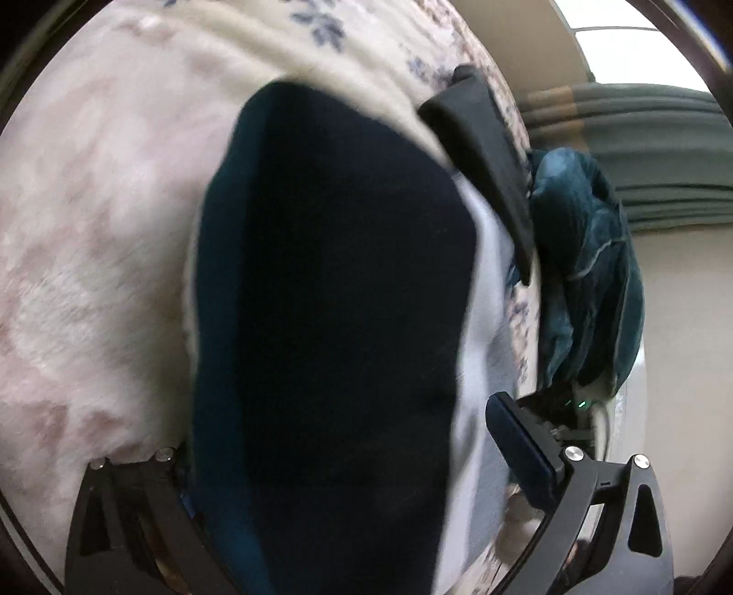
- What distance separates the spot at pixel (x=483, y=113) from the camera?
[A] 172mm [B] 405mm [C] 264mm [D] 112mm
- [C] 264mm
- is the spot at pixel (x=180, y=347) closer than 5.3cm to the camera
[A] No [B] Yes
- [A] No
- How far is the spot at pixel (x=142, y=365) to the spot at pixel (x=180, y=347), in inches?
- 0.6in
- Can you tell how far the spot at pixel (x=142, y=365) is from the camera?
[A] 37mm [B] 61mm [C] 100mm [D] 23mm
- [B] 61mm
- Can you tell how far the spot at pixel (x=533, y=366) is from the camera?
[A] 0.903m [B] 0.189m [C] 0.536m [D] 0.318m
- [C] 0.536m
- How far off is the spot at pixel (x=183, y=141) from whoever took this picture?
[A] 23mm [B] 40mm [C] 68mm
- [C] 68mm
